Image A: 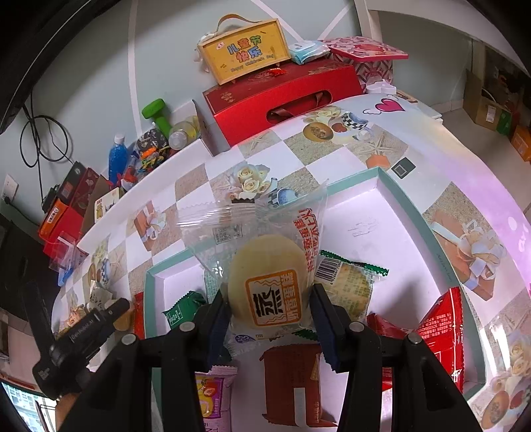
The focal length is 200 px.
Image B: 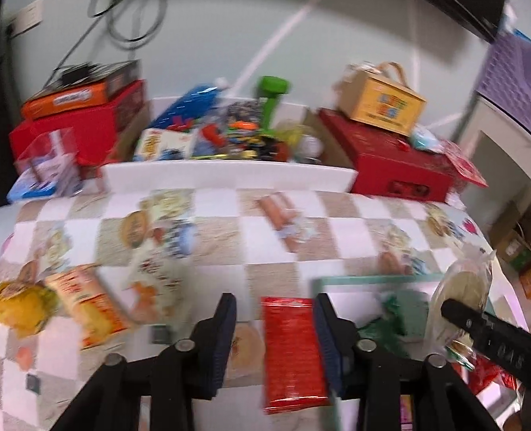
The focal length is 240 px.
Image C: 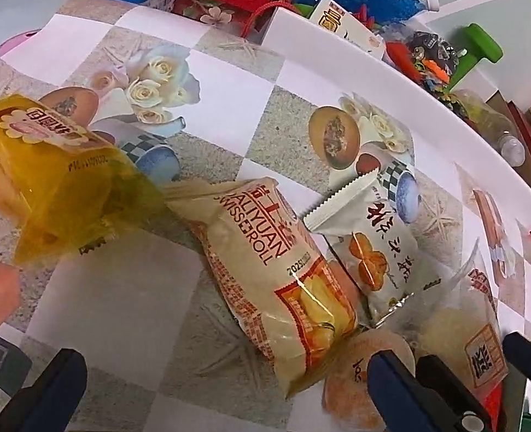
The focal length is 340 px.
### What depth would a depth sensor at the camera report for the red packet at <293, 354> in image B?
That's 20.0 cm.

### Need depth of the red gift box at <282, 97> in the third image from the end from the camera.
It's about 33.9 cm away.

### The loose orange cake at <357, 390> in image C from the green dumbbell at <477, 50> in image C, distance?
I get 56.2 cm.

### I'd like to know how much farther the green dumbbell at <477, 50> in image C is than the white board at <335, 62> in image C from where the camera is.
15.4 cm more distance.

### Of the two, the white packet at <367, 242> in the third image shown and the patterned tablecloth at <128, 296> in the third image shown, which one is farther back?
I'd go with the white packet.

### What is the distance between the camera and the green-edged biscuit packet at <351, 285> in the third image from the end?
Approximately 14.2 cm.

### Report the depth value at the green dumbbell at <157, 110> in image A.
It's roughly 42.0 cm from the lens.

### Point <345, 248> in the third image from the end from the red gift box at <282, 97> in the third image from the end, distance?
Roughly 33.0 cm.

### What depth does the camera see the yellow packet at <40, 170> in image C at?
Looks like 9.9 cm.

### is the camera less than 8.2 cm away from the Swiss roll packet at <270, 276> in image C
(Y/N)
N.

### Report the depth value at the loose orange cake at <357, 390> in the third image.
The depth is 13.5 cm.

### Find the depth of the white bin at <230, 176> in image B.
Somewhere near 35.9 cm.

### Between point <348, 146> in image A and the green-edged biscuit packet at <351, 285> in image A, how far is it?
About 18.8 cm.

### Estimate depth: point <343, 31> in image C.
Close to 34.9 cm.

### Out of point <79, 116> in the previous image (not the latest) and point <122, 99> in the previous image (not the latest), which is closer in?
Point <79, 116> in the previous image (not the latest) is in front.

